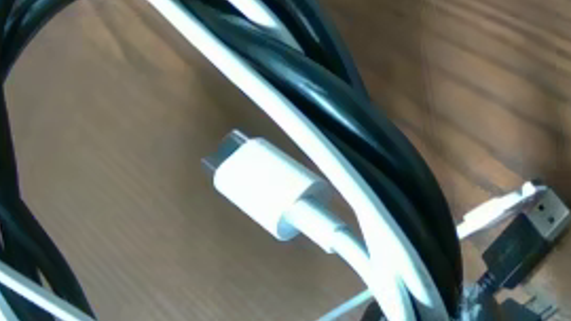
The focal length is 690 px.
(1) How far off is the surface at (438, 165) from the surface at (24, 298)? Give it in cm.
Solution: 15.1 centimetres
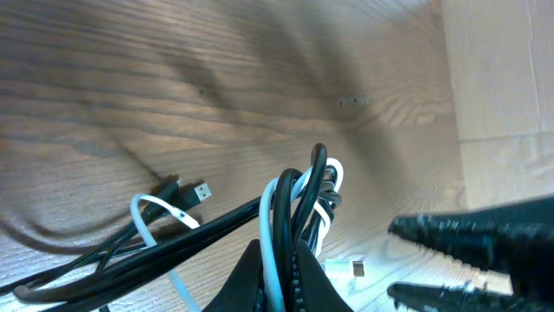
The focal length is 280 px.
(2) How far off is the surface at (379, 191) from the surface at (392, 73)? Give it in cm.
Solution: 22.8 centimetres
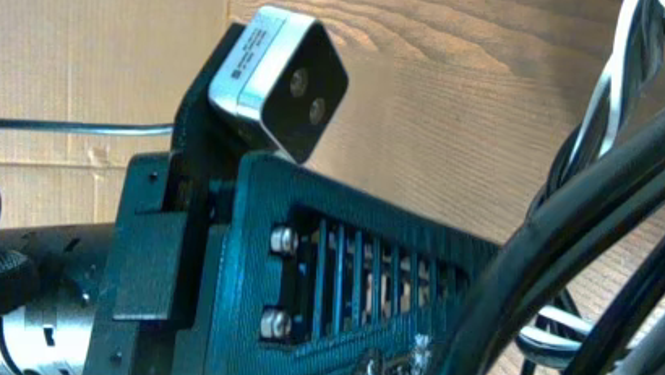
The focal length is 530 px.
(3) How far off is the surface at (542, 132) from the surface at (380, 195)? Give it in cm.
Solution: 17.3 centimetres
